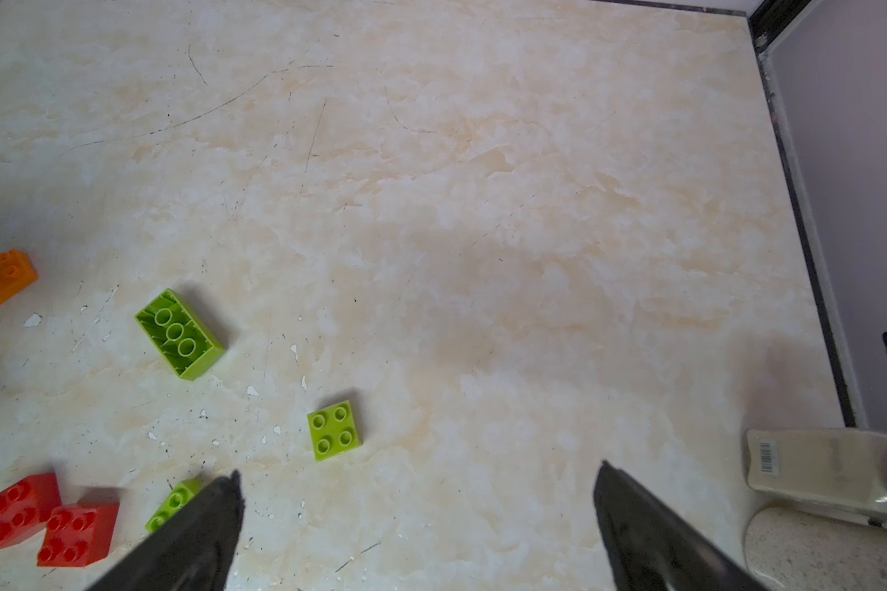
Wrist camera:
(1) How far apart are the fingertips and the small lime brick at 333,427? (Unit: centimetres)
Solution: 19.0 cm
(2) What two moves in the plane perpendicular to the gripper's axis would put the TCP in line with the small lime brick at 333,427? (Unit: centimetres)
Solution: left by 6.3 cm / down by 12.0 cm
